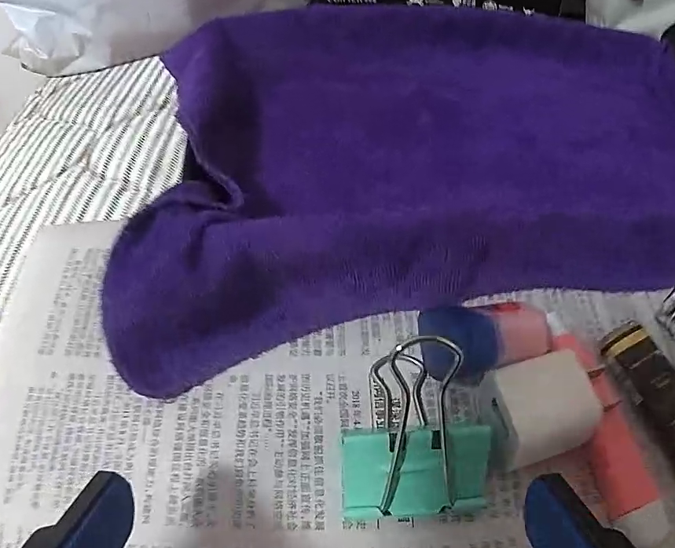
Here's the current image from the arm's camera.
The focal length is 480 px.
From where the picture was taken, the point at [524, 256] is about 16.3 cm away.
The point at [119, 422] is at a depth of 14.2 cm.
From where the picture was taken, the point at [578, 492] is about 12.6 cm away.
The camera is separated from the point at [270, 369] by 15.6 cm.
Straight-line distance, the point at [301, 491] to the point at [349, 503]: 1.6 cm.
Between the point at [301, 491] and the point at [595, 521], the greater distance from the camera belongs to the point at [301, 491].
The distance from the camera to the point at [349, 503] comes out to 12.1 cm.
The Euclidean distance from the point at [119, 422] to the point at [578, 492] measures 15.1 cm.
